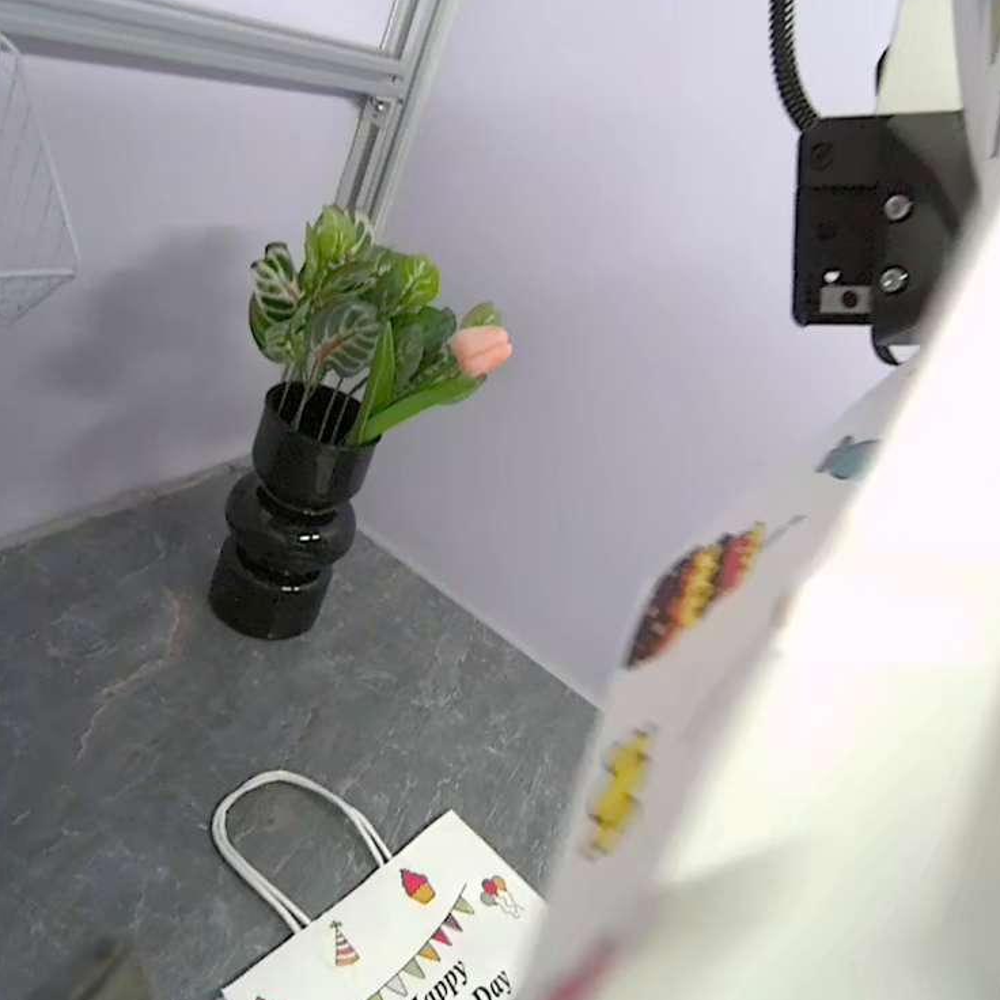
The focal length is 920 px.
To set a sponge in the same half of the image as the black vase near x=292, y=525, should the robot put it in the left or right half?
left
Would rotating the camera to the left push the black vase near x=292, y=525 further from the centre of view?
no
